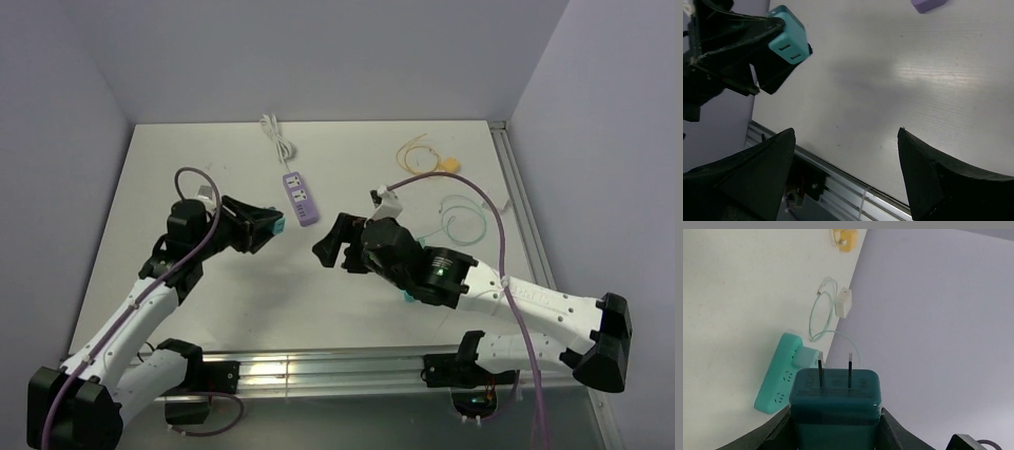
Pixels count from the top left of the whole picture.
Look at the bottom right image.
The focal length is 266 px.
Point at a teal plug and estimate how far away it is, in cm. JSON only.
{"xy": [836, 414], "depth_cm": 11.4}
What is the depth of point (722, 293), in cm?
31.3
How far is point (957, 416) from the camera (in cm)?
78.6
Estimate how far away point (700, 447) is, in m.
0.366
